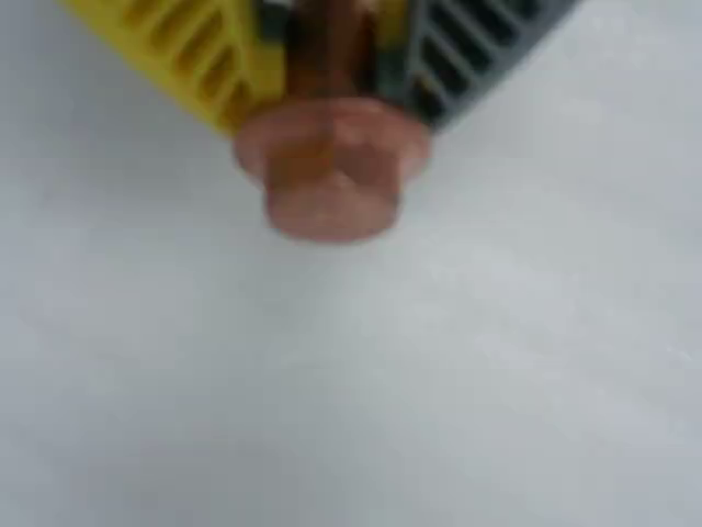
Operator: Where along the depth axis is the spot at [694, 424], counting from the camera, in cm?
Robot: About 17.0 cm
